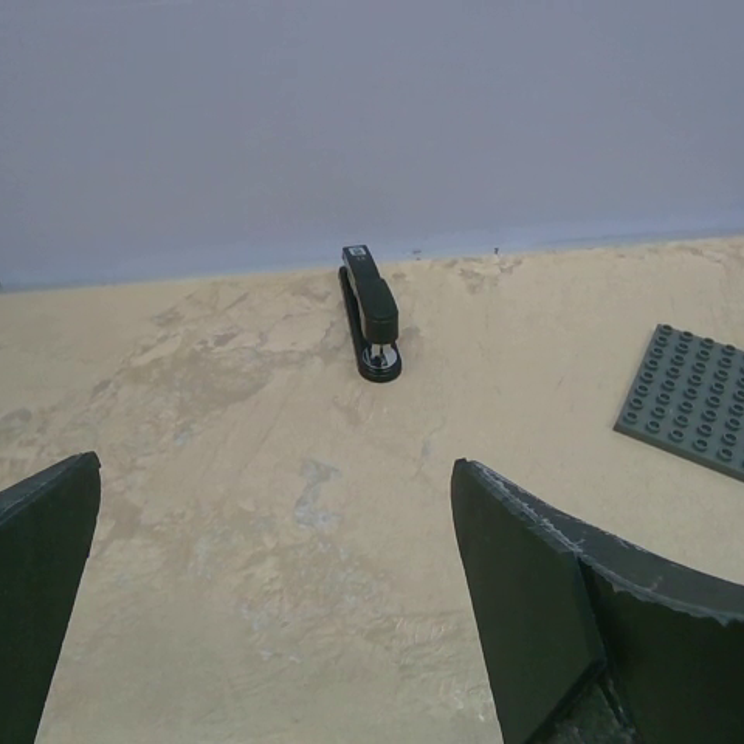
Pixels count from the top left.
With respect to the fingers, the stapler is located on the right.
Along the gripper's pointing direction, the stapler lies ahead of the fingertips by 274 millimetres.
